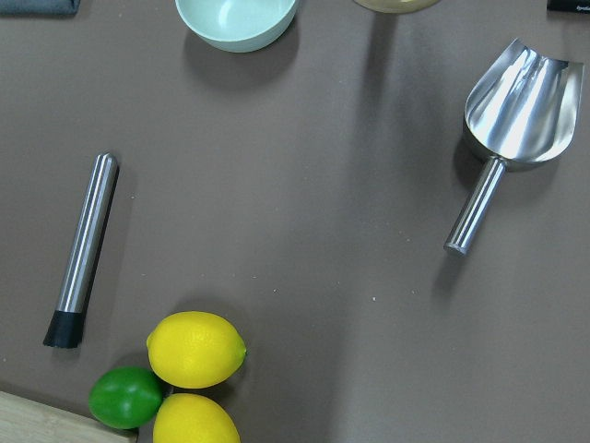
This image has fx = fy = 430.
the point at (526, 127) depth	39.7cm.
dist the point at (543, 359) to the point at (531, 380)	2.2cm.
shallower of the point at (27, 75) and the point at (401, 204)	The point at (401, 204).
